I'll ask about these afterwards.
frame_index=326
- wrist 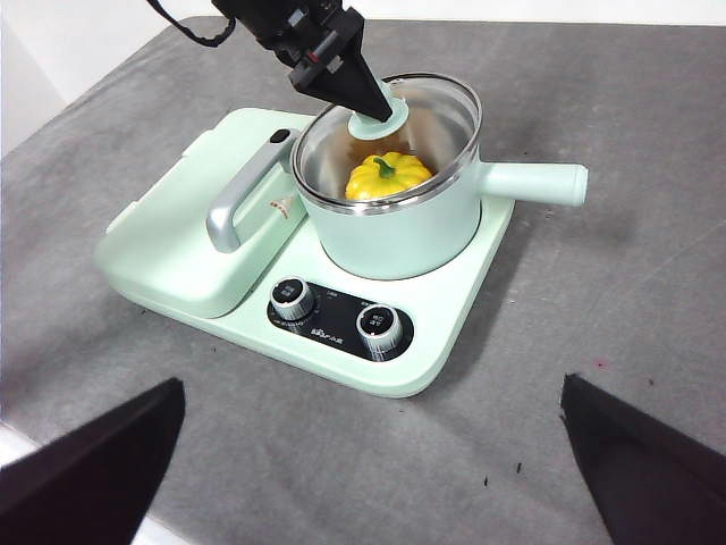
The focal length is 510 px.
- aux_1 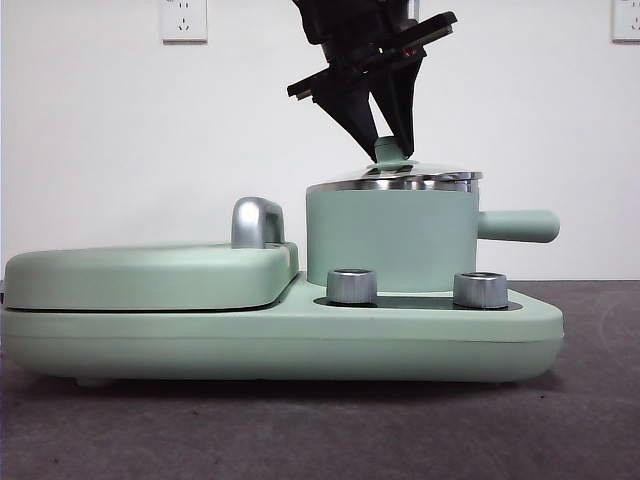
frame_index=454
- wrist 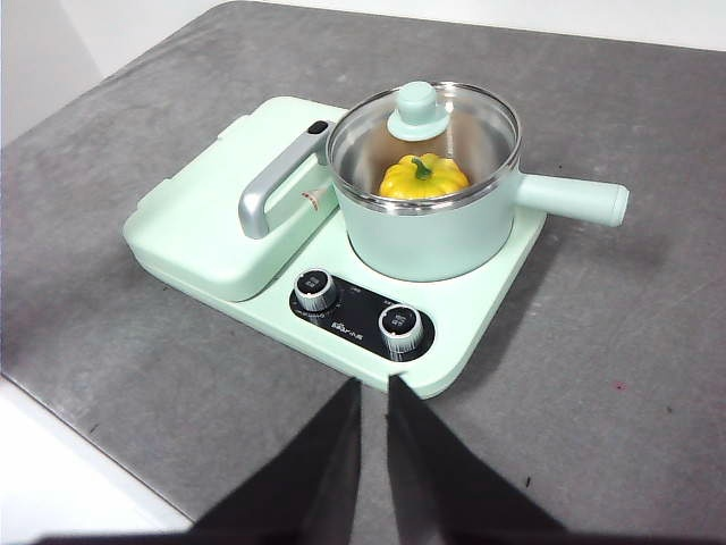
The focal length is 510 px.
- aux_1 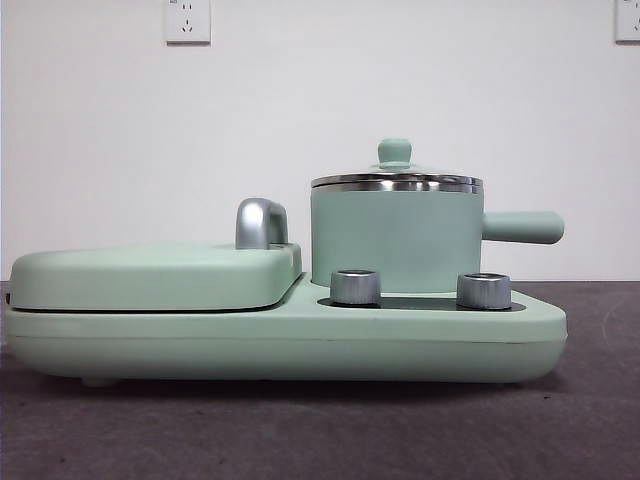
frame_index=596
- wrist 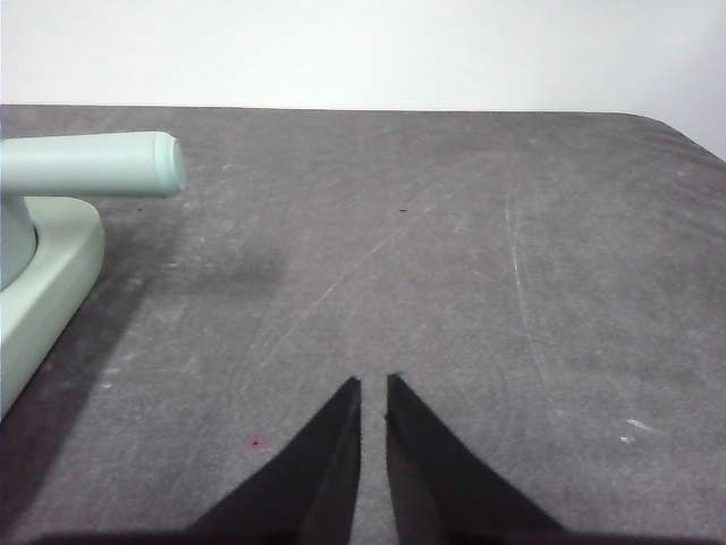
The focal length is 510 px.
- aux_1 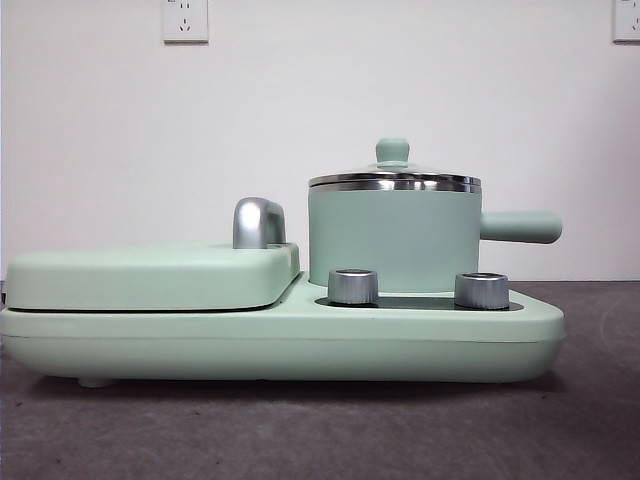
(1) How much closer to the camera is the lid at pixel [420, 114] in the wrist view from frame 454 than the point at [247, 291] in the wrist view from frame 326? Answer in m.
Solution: 0.073m
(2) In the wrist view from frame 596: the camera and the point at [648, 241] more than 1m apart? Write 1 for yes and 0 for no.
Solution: 0
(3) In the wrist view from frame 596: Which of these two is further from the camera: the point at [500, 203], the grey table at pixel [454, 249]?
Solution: The point at [500, 203]
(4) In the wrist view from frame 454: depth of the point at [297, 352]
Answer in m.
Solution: 0.477m
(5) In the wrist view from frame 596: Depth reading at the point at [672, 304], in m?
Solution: 0.360m
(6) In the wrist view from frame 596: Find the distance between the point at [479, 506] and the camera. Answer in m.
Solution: 0.070m
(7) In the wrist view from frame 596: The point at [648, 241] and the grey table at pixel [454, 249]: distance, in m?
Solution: 0.169m
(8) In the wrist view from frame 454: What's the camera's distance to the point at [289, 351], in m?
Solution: 0.479m
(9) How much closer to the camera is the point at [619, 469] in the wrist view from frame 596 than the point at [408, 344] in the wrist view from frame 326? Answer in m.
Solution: 0.148m
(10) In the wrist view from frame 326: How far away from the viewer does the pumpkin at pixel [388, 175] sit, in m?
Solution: 0.441m
